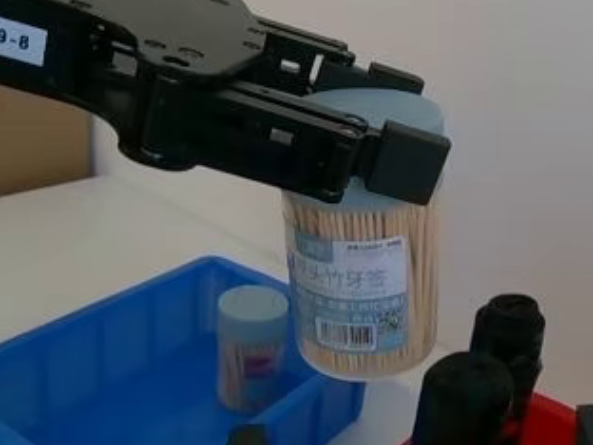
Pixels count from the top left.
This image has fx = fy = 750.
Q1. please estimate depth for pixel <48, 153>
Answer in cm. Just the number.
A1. 89.2

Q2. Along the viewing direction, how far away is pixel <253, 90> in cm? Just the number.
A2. 18.1

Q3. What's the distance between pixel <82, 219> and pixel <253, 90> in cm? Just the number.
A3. 67.0

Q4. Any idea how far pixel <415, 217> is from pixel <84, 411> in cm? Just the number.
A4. 39.9

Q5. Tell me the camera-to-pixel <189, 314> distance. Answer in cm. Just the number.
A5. 60.6

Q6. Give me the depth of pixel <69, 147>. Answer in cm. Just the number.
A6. 90.6

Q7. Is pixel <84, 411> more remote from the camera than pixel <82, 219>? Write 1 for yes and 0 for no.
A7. 0

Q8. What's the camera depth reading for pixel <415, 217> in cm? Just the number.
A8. 21.0

